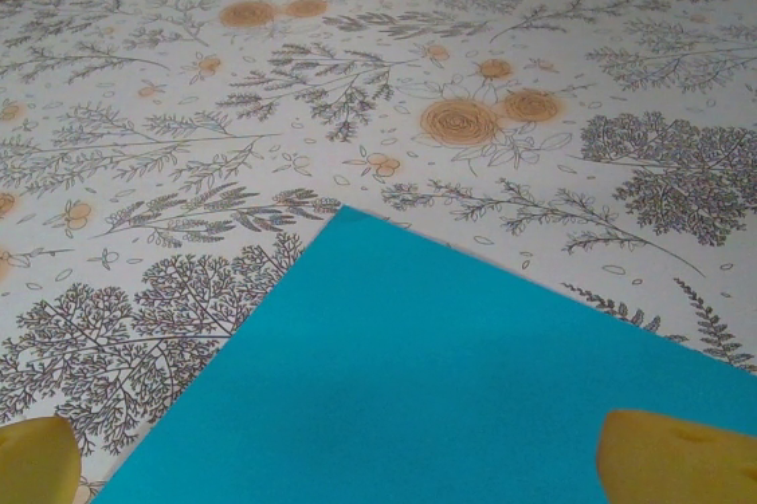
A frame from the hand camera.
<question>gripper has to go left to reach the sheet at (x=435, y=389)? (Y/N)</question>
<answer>N</answer>
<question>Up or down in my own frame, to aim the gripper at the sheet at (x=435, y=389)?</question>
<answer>down</answer>
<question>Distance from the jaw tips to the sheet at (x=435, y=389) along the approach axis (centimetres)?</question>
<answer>7.0 cm</answer>
